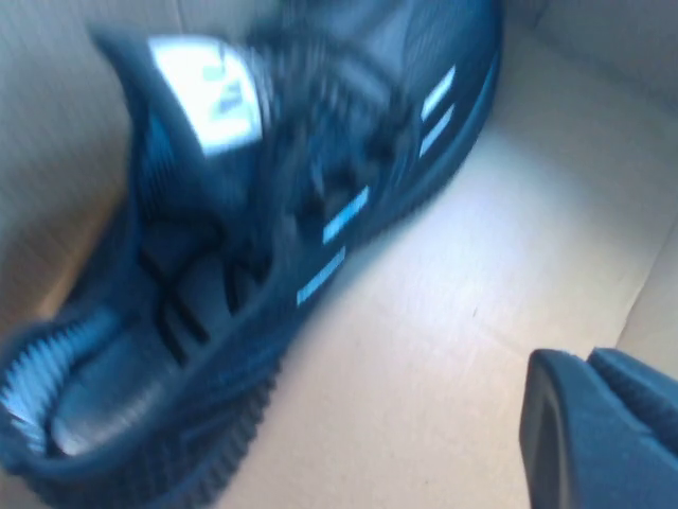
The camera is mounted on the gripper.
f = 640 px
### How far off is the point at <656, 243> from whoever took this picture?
approximately 304 mm

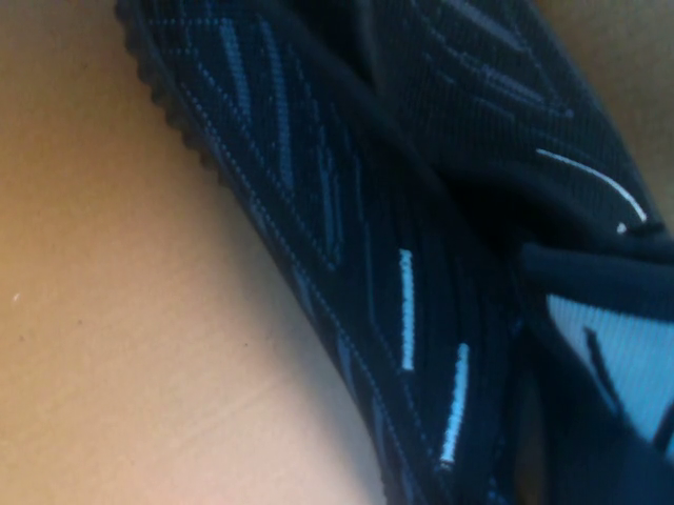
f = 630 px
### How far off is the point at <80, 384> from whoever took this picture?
approximately 207 mm

